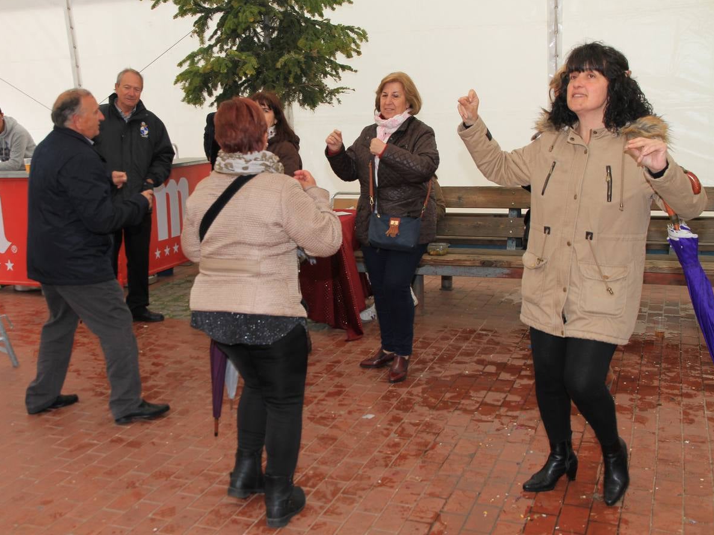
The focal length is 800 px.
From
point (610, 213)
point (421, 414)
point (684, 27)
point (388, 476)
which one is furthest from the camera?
point (684, 27)

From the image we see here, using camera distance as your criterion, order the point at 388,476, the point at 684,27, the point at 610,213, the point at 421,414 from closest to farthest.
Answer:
1. the point at 610,213
2. the point at 388,476
3. the point at 421,414
4. the point at 684,27

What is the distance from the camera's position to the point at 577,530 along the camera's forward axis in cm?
356

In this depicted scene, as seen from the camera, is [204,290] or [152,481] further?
[152,481]

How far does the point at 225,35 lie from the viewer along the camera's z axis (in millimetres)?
7745

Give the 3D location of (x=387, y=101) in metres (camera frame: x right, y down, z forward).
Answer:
(0.20, -1.10, 5.27)

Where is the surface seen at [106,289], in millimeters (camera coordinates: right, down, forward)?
(-1518, 133, 4828)

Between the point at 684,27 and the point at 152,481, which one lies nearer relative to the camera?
the point at 152,481

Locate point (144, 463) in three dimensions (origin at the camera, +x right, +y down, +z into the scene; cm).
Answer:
(-117, 108, 440)

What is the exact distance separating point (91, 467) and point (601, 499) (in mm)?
2679

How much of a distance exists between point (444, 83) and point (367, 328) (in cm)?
387

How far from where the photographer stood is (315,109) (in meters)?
8.98

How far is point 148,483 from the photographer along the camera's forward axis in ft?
13.6

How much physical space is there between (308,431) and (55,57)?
8.93 metres

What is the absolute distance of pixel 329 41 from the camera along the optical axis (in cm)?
771

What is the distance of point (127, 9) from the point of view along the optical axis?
36.0ft

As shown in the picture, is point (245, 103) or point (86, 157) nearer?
point (245, 103)

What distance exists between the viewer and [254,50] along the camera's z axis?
7.84 meters

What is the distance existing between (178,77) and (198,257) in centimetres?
451

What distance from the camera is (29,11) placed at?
11.5m

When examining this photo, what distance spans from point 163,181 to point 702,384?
4922 mm

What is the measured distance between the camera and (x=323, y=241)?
344cm

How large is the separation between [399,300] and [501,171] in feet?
6.21
